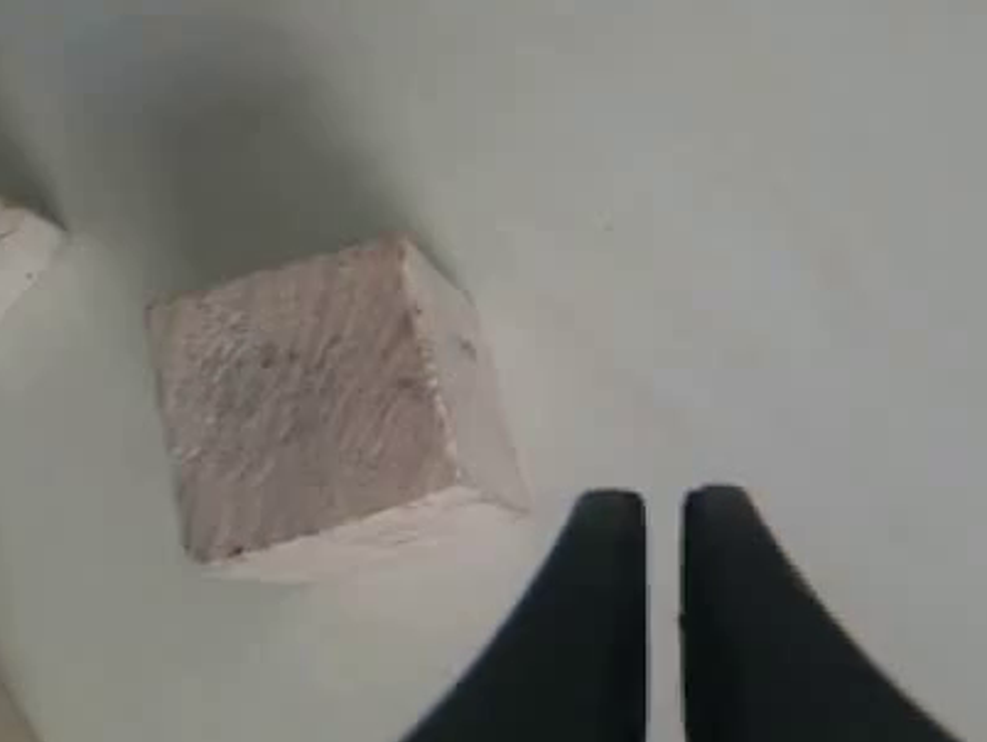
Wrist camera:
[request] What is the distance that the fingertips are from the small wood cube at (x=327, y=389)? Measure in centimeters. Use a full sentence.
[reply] Measured from the fingertips, the small wood cube at (x=327, y=389) is 11.3 centimeters away.
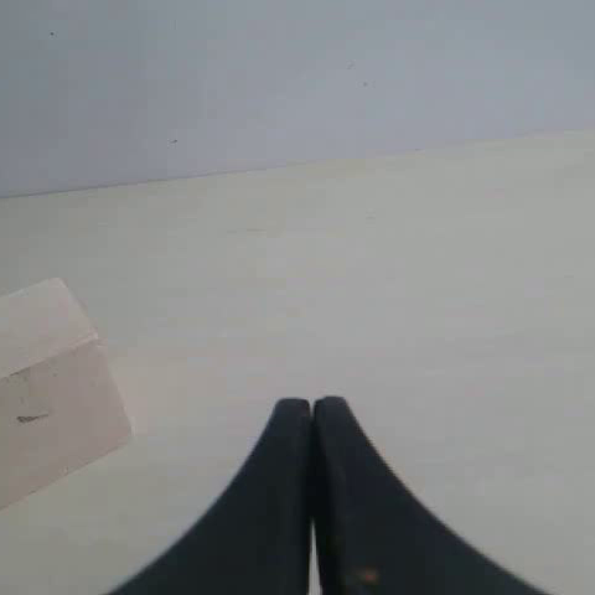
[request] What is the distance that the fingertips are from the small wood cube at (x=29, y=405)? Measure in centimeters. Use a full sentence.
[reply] Measured from the fingertips, the small wood cube at (x=29, y=405) is 24.2 centimeters away.
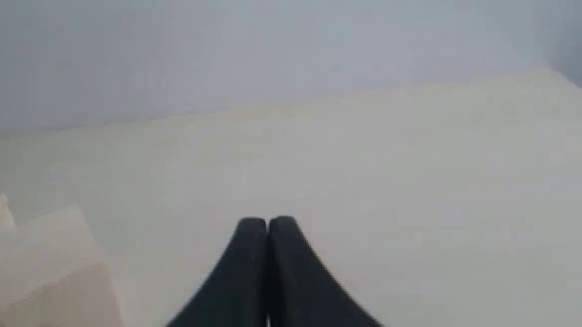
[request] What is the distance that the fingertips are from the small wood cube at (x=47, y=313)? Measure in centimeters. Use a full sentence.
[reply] Measured from the fingertips, the small wood cube at (x=47, y=313) is 25.6 centimeters away.
